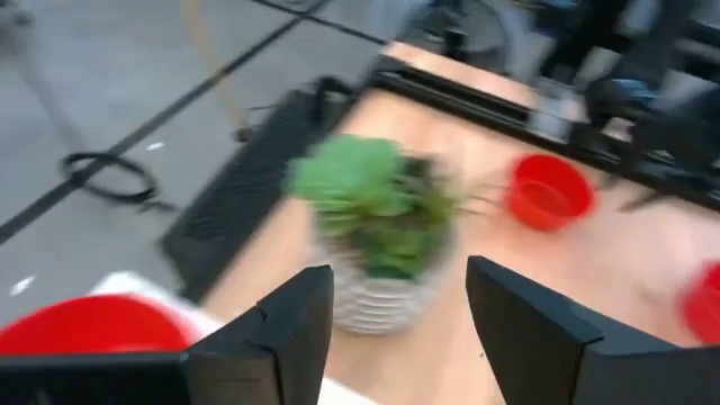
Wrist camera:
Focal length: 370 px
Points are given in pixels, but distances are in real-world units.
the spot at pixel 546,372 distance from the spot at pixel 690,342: 50.2cm
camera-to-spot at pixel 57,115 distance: 166.7cm
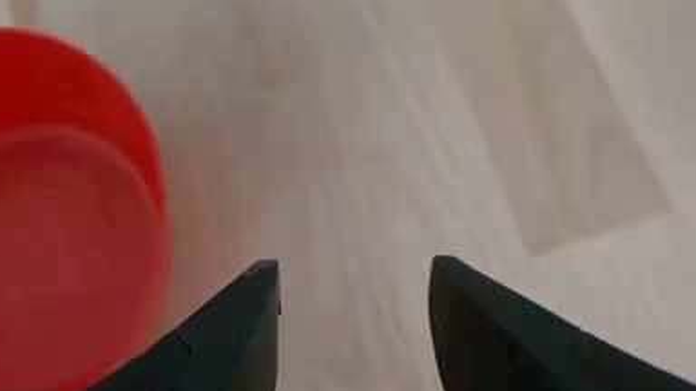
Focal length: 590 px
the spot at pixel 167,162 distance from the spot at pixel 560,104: 13.6cm
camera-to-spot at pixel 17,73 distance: 18.0cm
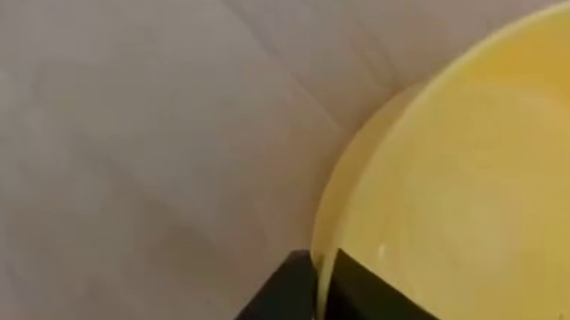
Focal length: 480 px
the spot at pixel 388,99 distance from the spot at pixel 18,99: 9.2cm
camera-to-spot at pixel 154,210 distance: 11.9cm
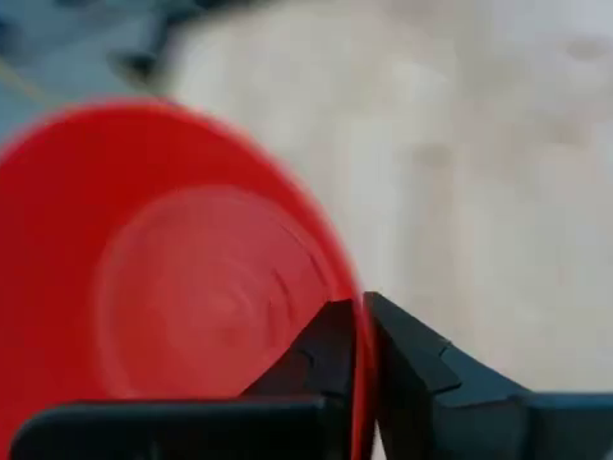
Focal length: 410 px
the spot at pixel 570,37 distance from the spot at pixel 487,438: 40.7cm
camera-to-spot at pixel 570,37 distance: 34.2cm
